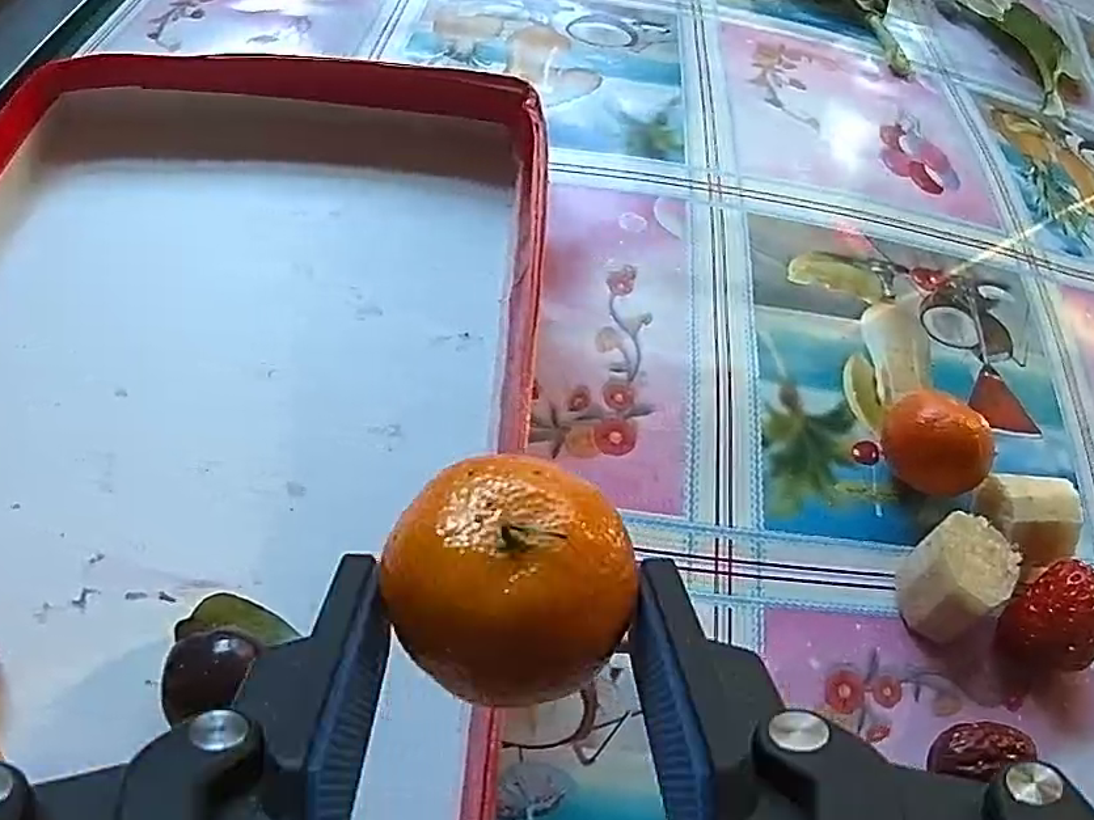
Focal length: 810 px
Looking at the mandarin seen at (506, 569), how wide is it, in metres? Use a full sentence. The breadth of the mandarin seen at (506, 569) is about 0.033 m.
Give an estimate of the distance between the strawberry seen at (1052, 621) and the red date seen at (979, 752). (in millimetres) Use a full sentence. The distance of the strawberry seen at (1052, 621) from the red date seen at (979, 752) is about 44 mm.
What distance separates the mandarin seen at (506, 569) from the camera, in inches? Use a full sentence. The distance between the lens and the mandarin seen at (506, 569) is 3.7 in.
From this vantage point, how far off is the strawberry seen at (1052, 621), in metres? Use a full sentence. Seen from the camera, the strawberry seen at (1052, 621) lies at a depth of 0.170 m.
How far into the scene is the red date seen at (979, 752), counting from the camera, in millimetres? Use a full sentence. From the lens, the red date seen at (979, 752) is about 153 mm away.
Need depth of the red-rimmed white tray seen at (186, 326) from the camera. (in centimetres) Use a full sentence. The red-rimmed white tray seen at (186, 326) is at a depth of 22.8 cm.
